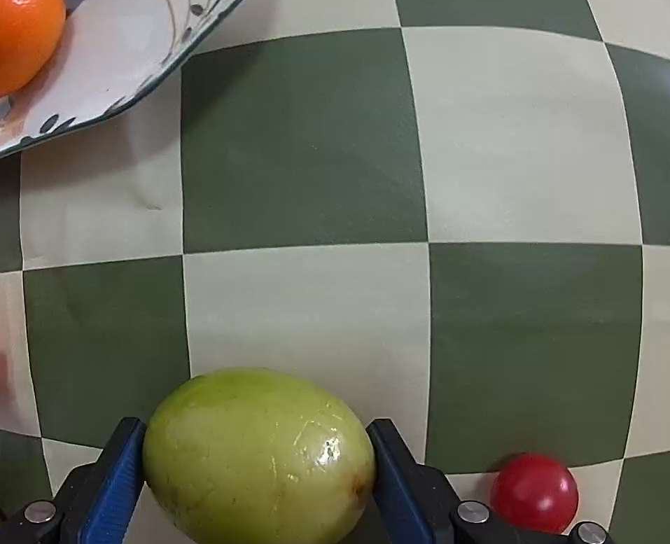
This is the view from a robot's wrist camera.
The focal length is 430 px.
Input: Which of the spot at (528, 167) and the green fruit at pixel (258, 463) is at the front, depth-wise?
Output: the green fruit at pixel (258, 463)
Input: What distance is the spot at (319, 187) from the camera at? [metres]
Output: around 0.133 meters
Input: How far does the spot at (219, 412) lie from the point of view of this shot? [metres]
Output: around 0.088 meters
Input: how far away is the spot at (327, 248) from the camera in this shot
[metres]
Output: around 0.133 meters
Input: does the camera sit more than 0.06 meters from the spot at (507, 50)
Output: yes
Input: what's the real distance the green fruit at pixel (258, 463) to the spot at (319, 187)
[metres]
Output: around 0.084 meters
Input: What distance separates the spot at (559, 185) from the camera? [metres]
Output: around 0.125 meters
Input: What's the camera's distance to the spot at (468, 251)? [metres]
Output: around 0.129 meters
